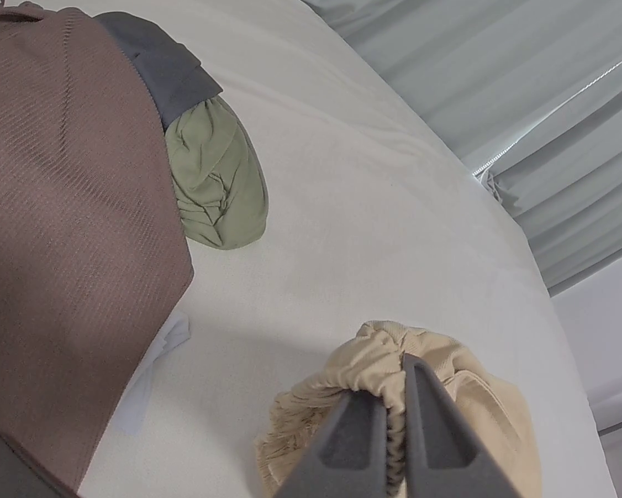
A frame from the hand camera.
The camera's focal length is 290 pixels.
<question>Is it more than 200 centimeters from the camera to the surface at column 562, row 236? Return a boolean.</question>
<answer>false</answer>
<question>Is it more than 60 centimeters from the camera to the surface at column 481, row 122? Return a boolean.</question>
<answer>true</answer>
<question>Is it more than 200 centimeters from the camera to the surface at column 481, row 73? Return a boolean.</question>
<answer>false</answer>
